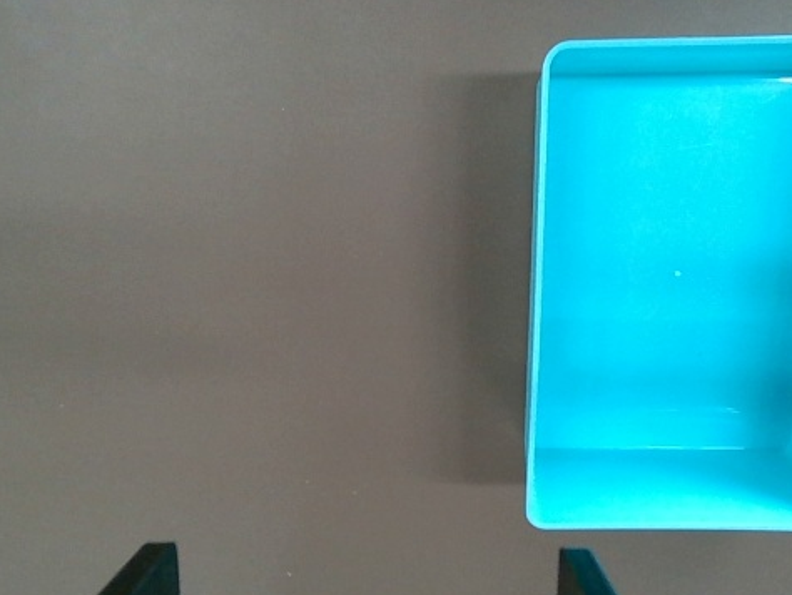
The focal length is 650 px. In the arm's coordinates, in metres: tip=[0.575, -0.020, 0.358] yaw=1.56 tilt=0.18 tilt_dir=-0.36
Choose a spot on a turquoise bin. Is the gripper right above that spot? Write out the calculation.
Turquoise bin: pixel (741, 189)
Spot straight below the gripper: (425, 274)
Offset right in the image: about 0.233 m
Offset up in the image: about 0.065 m
Image right, in the arm's axes = (cos(yaw), sin(yaw)) = (cos(1.56), sin(1.56)) = (0.011, 1.000)
Image up, in the arm's axes = (-sin(yaw), cos(yaw)) = (-1.000, 0.011)
Move = offset right * image right + offset up * image up = 0.233 * (0.011, 1.000) + 0.065 * (-1.000, 0.011) = (-0.062, 0.234) m
Goal = tip + move = (0.575, -0.020) + (-0.062, 0.234) = (0.513, 0.214) m
Length of the move = sqrt((-0.062)^2 + 0.234^2) = 0.242 m
Lined up (within 0.02 m)? 0.242 >= 0.02, so no
